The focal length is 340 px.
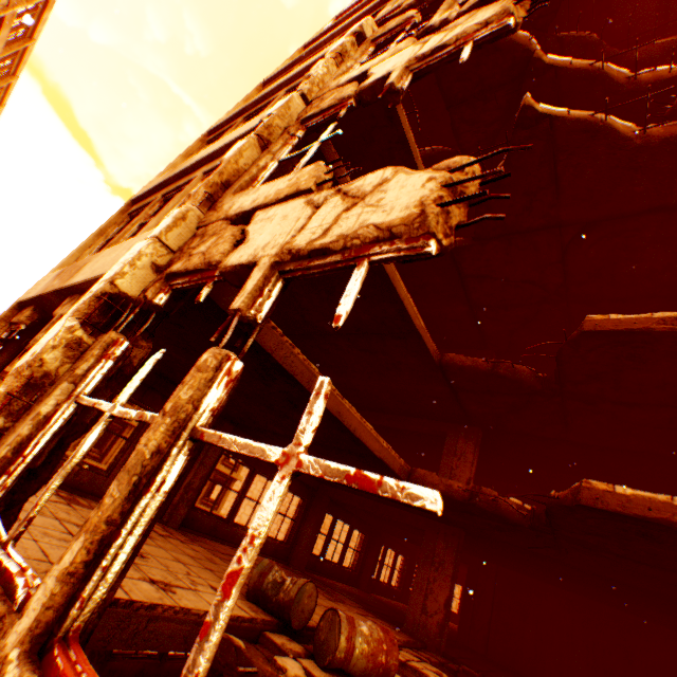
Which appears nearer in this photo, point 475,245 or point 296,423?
point 296,423

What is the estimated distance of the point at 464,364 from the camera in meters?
8.23

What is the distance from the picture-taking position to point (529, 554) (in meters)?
8.59

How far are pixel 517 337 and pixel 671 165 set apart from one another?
236 inches

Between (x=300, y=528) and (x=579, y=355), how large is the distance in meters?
9.85

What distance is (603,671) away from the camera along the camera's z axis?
969 cm

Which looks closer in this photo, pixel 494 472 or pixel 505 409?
pixel 505 409

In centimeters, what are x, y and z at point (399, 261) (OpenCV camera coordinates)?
(29, -37, 161)

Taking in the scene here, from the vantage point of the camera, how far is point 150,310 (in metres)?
2.83

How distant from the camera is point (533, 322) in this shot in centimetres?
1039

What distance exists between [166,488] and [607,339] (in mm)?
7214

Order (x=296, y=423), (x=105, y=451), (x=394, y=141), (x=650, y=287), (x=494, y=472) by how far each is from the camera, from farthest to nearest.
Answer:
(x=105, y=451), (x=494, y=472), (x=650, y=287), (x=394, y=141), (x=296, y=423)

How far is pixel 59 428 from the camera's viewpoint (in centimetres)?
223

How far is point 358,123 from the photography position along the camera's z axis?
752 cm

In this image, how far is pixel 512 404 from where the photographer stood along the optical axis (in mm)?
8867

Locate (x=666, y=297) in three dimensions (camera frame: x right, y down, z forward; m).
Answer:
(7.91, -0.98, 8.15)

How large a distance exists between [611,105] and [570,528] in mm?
8863

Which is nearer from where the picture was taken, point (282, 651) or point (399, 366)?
point (282, 651)

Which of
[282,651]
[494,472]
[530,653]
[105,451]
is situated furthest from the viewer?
[105,451]

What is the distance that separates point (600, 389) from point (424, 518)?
5765 mm

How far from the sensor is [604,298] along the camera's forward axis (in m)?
8.84

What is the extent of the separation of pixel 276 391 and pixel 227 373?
401cm

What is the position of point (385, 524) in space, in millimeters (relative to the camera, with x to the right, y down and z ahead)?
(2100, 8282, 15102)
